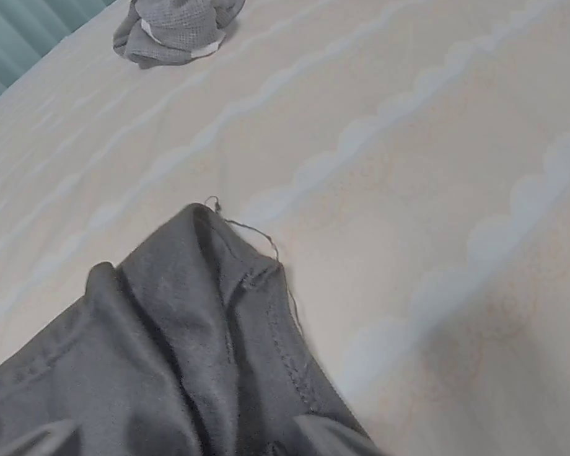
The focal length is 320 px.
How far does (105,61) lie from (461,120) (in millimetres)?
446

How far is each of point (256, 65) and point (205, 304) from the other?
7.33 inches

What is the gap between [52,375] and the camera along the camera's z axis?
109 millimetres

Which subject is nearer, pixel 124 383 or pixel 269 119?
pixel 124 383

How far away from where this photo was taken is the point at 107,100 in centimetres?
28.7

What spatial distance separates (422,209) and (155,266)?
0.357 feet

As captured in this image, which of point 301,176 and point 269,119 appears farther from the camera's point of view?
point 269,119

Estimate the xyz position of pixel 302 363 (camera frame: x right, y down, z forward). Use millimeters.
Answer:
(7, 43, 101)

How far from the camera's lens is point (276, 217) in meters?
0.14

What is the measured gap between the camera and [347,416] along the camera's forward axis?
92 mm

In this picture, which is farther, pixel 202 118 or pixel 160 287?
pixel 202 118

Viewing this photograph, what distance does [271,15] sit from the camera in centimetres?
27.9

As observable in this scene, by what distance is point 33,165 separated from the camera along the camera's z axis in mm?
266

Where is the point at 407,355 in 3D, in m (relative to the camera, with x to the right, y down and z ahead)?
(0.041, 0.039, 0.100)

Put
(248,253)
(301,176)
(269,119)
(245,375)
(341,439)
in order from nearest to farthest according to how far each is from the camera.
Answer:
(341,439), (245,375), (248,253), (301,176), (269,119)

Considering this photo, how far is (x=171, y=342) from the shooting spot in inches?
4.07

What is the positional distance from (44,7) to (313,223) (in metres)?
1.53

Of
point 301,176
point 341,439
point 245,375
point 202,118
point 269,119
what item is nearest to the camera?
point 341,439

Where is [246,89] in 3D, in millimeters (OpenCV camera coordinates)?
(-22, -93, 210)

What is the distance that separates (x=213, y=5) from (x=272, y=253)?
0.834 ft

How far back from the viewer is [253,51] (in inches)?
9.53

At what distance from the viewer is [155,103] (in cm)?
24.2
